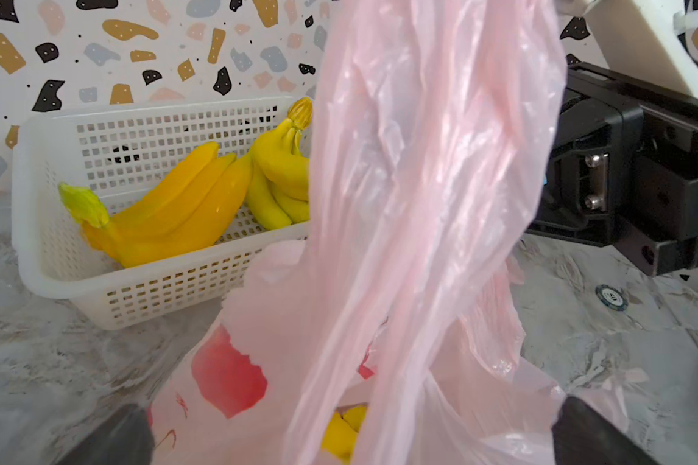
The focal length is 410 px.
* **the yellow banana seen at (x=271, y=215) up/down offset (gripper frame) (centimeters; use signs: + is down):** 16.4
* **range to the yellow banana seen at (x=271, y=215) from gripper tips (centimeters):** 41.6
